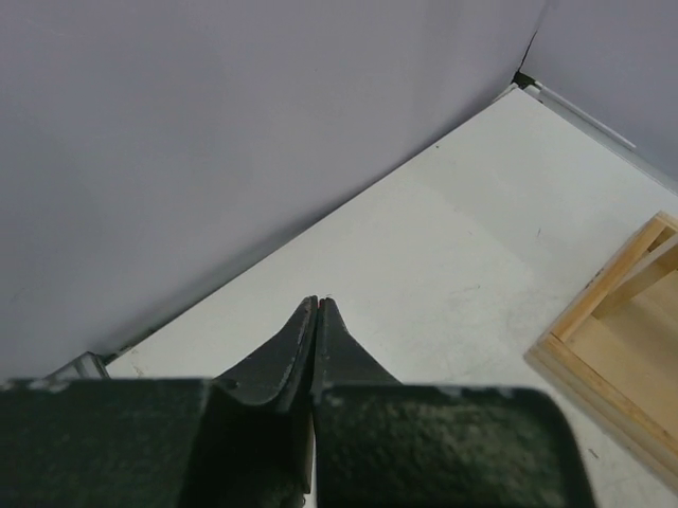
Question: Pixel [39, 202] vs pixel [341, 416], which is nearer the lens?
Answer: pixel [341, 416]

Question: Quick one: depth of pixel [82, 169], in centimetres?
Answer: 29

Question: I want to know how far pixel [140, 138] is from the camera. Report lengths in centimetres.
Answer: 30

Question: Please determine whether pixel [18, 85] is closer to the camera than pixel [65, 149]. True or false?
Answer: true

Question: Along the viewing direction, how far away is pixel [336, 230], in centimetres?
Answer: 53

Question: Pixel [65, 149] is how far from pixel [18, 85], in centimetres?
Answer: 5

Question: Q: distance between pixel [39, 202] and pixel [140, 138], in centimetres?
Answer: 8

